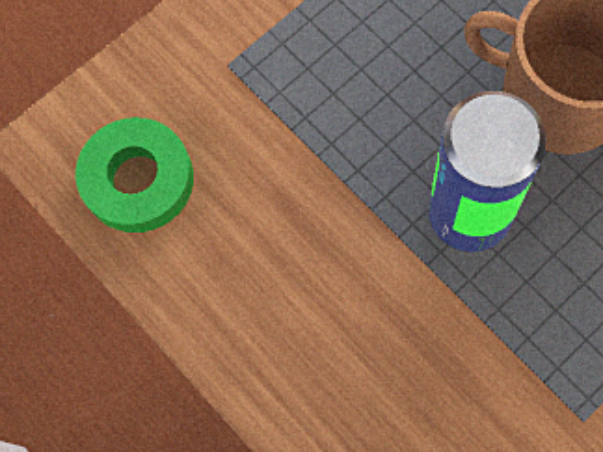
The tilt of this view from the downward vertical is 17°.
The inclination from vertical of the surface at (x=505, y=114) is 90°.
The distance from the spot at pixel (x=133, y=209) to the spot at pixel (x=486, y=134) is 23.7 cm.
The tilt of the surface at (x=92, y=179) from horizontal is 0°.
